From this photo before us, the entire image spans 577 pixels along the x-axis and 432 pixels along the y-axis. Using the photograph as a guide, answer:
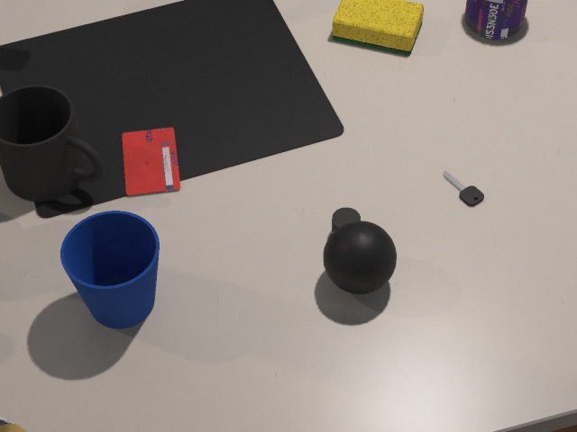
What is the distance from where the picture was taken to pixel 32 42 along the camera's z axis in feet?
4.033

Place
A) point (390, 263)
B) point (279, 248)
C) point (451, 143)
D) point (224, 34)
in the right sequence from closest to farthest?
point (390, 263) → point (279, 248) → point (451, 143) → point (224, 34)

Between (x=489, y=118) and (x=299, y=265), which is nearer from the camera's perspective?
(x=299, y=265)

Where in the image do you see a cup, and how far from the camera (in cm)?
(114, 262), 100.8 cm

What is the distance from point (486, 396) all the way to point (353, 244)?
0.173 meters

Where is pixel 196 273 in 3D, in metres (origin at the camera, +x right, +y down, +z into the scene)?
(-0.086, 0.054, 1.026)

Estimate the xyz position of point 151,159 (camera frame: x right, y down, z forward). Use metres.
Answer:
(-0.139, -0.057, 1.113)

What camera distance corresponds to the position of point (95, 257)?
3.261 feet

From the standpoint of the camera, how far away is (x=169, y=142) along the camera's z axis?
3.701ft

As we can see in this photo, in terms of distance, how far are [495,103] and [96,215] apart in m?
0.449

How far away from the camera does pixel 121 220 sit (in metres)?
0.976

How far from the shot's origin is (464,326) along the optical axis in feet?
3.229

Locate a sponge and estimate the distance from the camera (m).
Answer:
(379, 24), 1.199 m

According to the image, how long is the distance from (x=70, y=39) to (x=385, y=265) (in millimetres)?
487

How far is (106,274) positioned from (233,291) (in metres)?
0.118

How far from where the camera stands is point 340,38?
1.221 metres

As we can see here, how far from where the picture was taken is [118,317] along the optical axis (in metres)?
0.967

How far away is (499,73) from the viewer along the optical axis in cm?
119.0

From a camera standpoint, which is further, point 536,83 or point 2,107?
point 536,83
